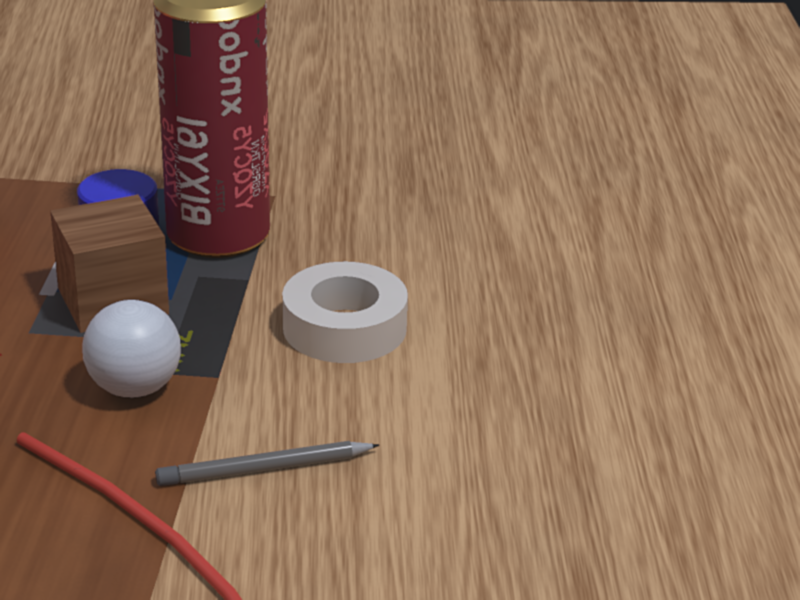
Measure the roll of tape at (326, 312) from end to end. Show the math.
Physical span ≈ 5.7 cm
Opposite edges: (283, 312), (406, 312)
Span in pixels = 406 - 283 = 123 px
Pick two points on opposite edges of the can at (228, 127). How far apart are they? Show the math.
Physical span ≈ 5.2 cm
Opposite edges: (161, 129), (268, 127)
Span in pixels = √((268 - 161)² + (129 - 127)²) = 107 px
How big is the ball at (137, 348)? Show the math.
Physical span ≈ 4.2 cm
Opposite edges: (82, 348), (179, 348)
Span in pixels = 179 - 82 = 97 px
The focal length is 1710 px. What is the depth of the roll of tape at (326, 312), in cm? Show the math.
Distance = focal length · physical span / span in pixels = 1710 · 5.7 / 123 = 79.2 cm
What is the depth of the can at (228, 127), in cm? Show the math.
Distance = focal length · physical span / span in pixels = 1710 · 5.2 / 107 = 83.1 cm
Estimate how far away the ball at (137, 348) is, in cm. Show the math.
Distance = focal length · physical span / span in pixels = 1710 · 4.2 / 97 = 74.0 cm
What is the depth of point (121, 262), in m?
0.789
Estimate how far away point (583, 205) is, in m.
0.916
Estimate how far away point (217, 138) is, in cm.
81.9
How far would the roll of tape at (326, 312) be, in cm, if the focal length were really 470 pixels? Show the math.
Distance = focal length · physical span / span in pixels = 470 · 5.7 / 123 = 21.8 cm
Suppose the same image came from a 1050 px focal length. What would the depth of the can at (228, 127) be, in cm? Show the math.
Distance = focal length · physical span / span in pixels = 1050 · 5.2 / 107 = 51.0 cm
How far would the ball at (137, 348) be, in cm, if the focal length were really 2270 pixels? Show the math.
Distance = focal length · physical span / span in pixels = 2270 · 4.2 / 97 = 98.3 cm
